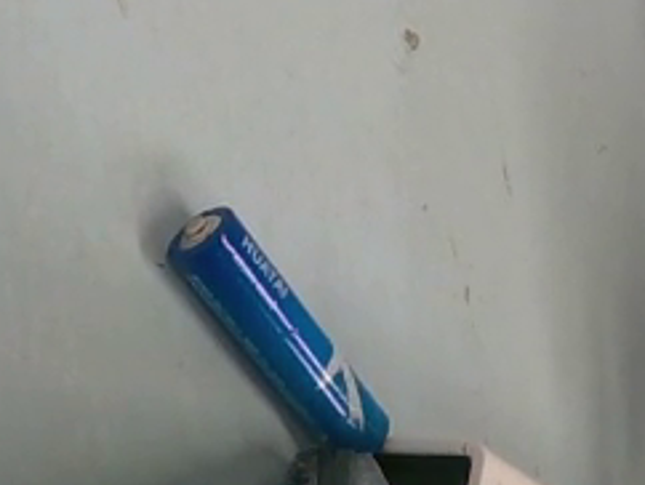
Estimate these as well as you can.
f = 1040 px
**Tell me how far into the scene the blue battery sits, measured from the camera. Roughly is fine.**
It's about 14 cm away.

**the blue battery, width
Roughly is fine.**
Something like 1 cm.

